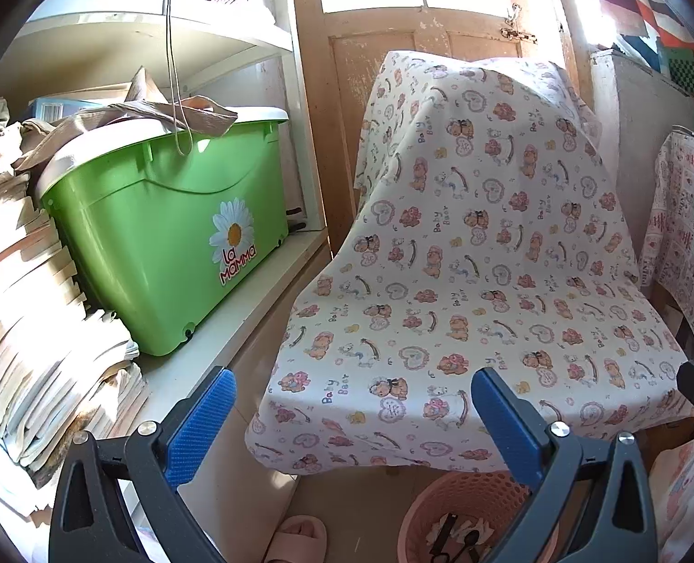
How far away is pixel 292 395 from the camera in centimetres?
26.4

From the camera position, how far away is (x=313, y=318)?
0.375m

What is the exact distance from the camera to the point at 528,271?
0.376 m

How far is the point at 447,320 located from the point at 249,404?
11.54 inches

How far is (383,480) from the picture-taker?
1.675 feet

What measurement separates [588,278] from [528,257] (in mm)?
135

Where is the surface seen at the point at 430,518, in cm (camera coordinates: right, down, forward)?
(15.8, 45.5, 37.8)

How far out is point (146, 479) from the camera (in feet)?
0.137

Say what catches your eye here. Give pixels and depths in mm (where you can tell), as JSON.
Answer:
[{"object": "pink slipper", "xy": [297, 544]}, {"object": "green lidded bin", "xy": [166, 229], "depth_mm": 265}]

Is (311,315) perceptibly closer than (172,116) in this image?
No

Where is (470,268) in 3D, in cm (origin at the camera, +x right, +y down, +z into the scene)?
(18.7, -2.0, 39.6)

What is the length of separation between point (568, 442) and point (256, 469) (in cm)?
43.7

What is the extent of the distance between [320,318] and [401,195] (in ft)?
0.652

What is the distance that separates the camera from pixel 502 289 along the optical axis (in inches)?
14.56

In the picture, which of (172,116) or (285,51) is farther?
(285,51)

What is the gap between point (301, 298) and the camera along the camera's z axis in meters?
0.424

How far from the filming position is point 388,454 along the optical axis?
0.881ft

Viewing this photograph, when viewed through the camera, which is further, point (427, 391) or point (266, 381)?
point (266, 381)
